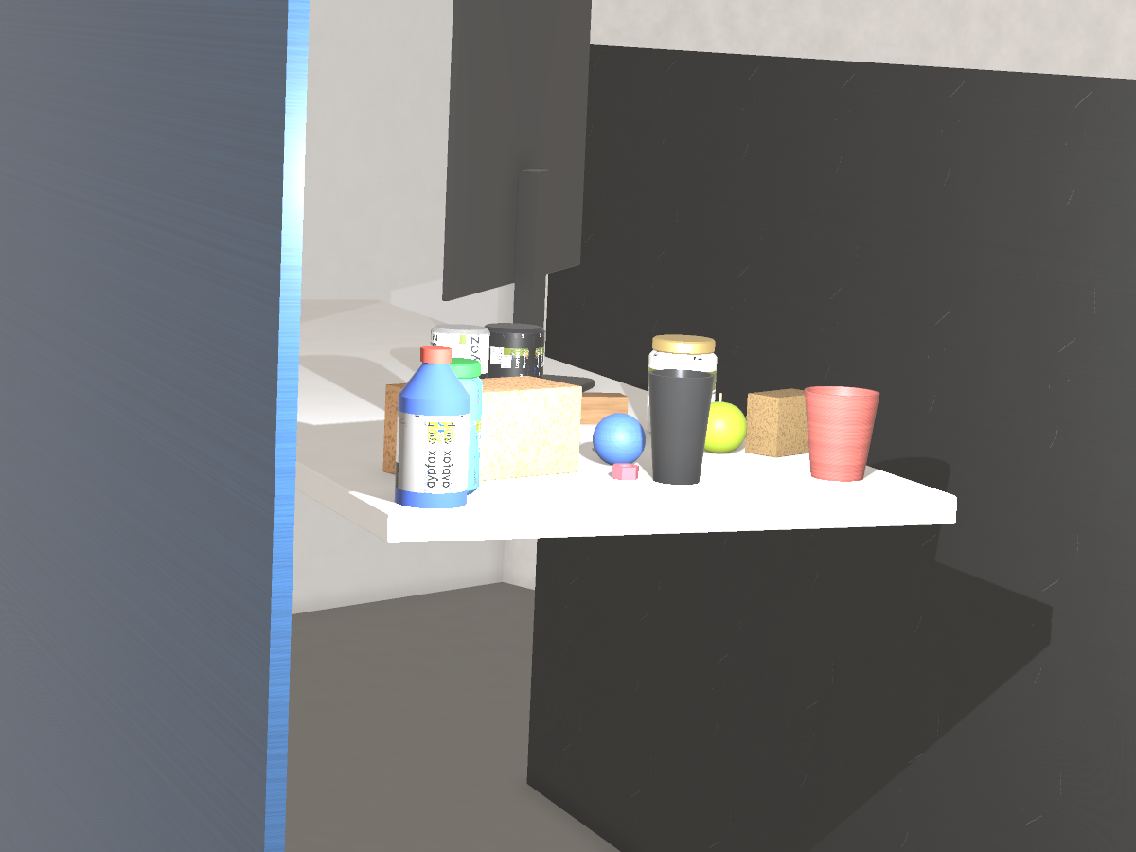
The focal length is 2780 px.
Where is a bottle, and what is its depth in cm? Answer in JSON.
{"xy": [433, 435], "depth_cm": 265.5}
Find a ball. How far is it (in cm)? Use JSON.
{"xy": [619, 439], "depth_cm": 293.8}
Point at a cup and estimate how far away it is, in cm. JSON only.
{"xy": [679, 423], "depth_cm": 285.1}
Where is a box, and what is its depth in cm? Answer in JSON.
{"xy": [776, 423], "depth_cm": 307.0}
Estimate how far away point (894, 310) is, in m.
3.608
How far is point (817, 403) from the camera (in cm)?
292.2
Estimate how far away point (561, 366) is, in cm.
379.8
